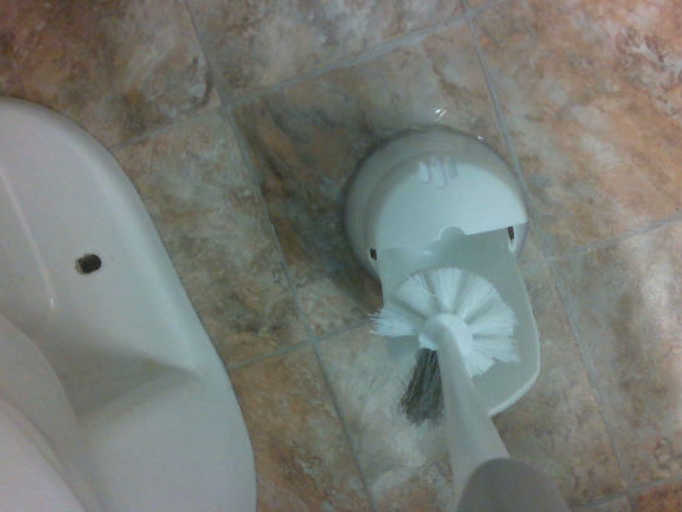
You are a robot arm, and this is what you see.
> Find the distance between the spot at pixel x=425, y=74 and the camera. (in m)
0.572
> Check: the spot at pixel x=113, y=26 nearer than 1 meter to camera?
yes
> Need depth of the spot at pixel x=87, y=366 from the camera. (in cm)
59.1
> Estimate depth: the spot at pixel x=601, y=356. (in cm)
58.5
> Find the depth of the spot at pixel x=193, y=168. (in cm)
59.3
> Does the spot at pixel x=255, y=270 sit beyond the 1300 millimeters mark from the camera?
no
